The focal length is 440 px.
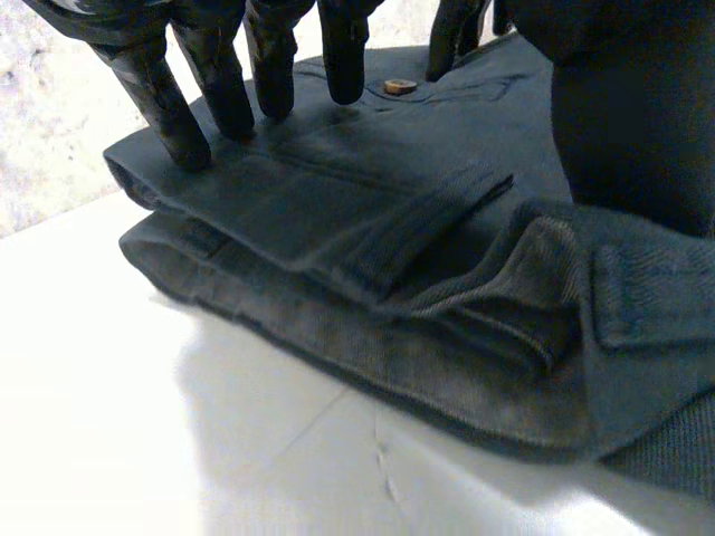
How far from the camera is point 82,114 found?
0.52 metres

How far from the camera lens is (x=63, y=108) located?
50.4 cm

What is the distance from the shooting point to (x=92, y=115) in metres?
0.53

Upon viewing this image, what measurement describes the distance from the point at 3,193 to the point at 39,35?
0.18m

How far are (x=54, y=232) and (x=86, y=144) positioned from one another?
0.16m

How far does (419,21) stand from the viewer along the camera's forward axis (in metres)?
0.90

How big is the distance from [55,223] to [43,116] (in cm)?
13.8

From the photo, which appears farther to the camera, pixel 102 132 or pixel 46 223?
pixel 102 132

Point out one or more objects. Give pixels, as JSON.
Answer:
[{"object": "small brown button", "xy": [399, 85]}]

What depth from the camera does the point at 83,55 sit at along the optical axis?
0.51 m

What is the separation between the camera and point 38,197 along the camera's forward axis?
50.0 centimetres

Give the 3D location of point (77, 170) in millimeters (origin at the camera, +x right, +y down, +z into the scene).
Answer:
(-338, -122, 523)

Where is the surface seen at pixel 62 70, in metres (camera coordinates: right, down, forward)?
(-0.340, -0.230, 0.498)

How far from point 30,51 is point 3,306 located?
0.36 metres

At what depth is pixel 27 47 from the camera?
474 mm

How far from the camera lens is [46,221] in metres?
0.48
